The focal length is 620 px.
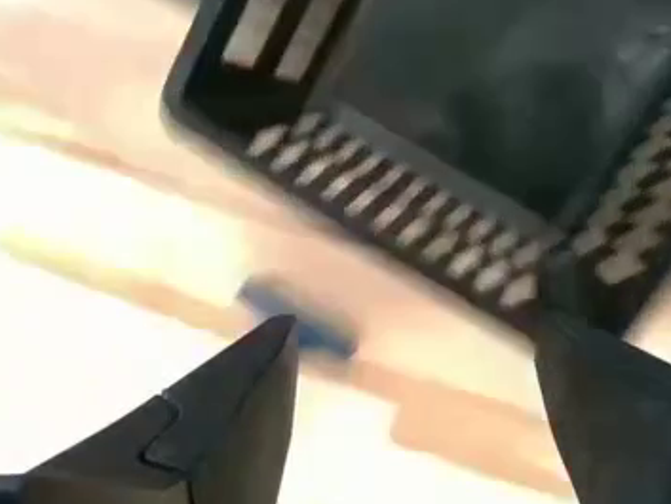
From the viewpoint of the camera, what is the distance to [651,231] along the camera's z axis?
0.425 ft

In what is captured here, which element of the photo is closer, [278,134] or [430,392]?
[278,134]

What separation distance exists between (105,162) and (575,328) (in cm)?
16.7

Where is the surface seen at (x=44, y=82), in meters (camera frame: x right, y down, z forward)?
(-0.097, -0.057, 0.212)

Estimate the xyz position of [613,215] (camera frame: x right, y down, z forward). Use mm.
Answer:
(68, -9, 149)

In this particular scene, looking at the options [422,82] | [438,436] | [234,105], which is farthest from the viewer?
[438,436]

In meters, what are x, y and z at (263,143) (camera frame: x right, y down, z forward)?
(-0.016, -0.025, 0.143)

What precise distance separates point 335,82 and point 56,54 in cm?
9.9

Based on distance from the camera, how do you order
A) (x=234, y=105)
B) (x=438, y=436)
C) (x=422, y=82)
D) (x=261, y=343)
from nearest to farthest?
(x=261, y=343), (x=234, y=105), (x=422, y=82), (x=438, y=436)

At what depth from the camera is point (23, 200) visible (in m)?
0.22

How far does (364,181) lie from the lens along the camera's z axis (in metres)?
0.15

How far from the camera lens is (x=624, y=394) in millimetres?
76

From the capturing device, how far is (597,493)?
84 mm

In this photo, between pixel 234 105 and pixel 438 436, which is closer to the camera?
pixel 234 105

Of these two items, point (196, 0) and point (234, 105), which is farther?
point (196, 0)

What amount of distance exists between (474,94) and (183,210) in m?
0.10

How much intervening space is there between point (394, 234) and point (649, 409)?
0.07 m

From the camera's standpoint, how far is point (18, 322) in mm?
233

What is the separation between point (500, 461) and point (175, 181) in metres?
0.14

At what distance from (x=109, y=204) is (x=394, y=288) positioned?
0.10 m

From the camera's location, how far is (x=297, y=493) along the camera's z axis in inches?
8.37

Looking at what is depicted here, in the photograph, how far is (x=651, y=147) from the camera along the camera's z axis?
0.491ft

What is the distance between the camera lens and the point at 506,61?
0.545ft
